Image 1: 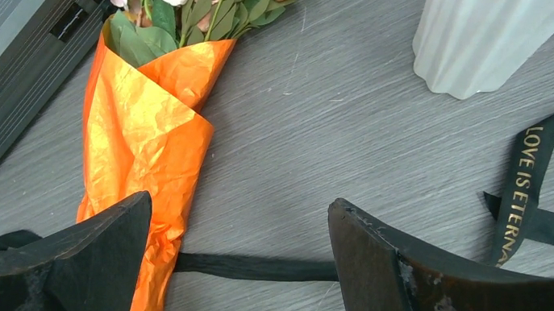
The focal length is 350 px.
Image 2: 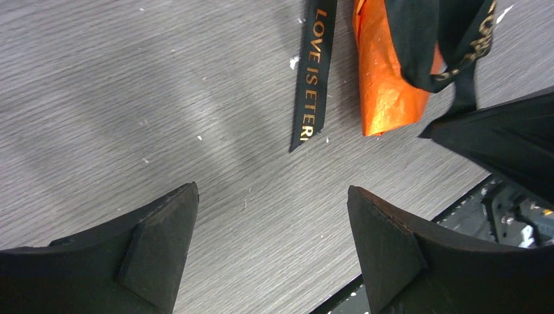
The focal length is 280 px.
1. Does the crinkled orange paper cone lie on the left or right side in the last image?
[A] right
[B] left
A
